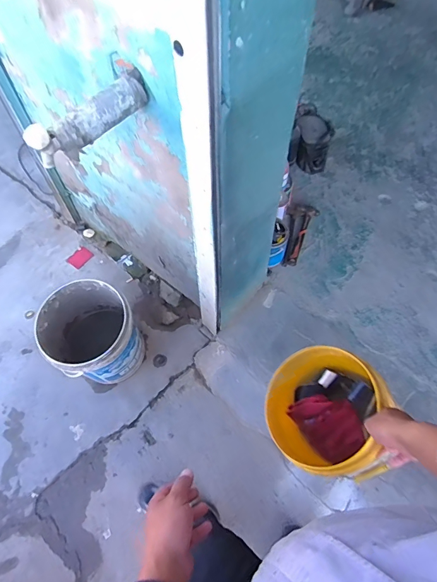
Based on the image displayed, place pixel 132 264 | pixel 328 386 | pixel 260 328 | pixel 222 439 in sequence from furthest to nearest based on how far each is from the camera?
pixel 132 264 → pixel 260 328 → pixel 222 439 → pixel 328 386

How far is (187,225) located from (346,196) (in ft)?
3.561

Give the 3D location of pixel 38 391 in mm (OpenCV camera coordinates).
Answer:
(-706, 392, 1502)

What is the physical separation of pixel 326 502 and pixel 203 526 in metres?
0.899

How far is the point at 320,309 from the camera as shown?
1.573 meters

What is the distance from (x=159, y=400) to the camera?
1475 mm

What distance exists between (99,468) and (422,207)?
1.833 m

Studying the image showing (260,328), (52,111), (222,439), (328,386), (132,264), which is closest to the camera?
(328,386)

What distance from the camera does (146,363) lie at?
152.6 cm

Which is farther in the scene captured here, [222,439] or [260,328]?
[260,328]

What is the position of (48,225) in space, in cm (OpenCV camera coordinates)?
(-82.6, -32.0, 186.2)

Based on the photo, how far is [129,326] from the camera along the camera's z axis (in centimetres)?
123.3

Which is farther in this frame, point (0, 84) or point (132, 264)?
point (132, 264)

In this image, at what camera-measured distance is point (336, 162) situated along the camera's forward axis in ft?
6.562

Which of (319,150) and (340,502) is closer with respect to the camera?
(340,502)

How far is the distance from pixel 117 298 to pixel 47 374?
1.674ft

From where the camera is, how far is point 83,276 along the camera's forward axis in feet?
5.526

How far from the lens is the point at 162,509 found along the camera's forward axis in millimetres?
490

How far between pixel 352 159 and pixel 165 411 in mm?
1578

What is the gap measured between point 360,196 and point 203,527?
5.674 feet

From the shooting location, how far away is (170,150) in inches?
36.57

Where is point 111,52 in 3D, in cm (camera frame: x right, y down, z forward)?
(-23.0, -51.4, 82.5)

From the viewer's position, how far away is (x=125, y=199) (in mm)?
1337
